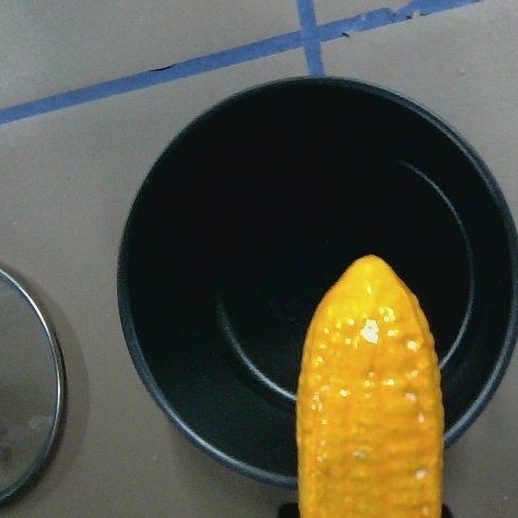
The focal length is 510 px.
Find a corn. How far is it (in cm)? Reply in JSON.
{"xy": [373, 403], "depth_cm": 13.0}
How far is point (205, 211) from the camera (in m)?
0.276
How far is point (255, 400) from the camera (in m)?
0.278
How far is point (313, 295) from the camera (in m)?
0.291
